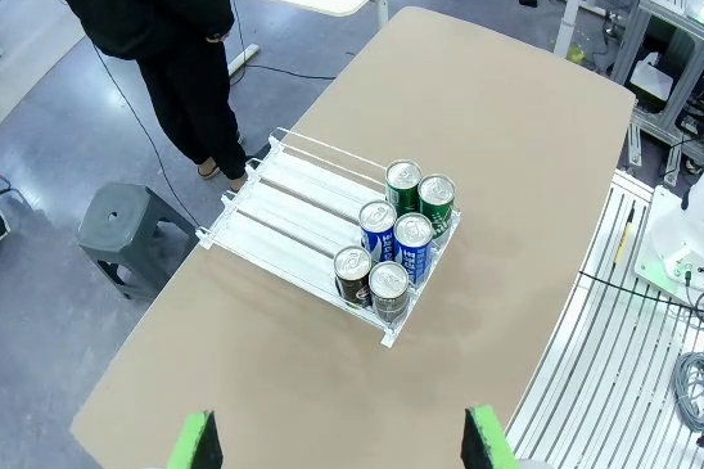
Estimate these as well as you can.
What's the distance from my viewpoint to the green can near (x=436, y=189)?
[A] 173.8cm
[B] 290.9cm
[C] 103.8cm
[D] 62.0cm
[D] 62.0cm
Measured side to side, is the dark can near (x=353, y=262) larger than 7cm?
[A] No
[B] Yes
[A] No
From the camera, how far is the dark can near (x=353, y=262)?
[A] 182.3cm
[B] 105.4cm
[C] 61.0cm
[C] 61.0cm
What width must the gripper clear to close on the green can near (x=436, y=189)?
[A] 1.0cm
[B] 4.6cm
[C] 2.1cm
[B] 4.6cm
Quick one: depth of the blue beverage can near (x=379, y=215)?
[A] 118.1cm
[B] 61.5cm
[B] 61.5cm
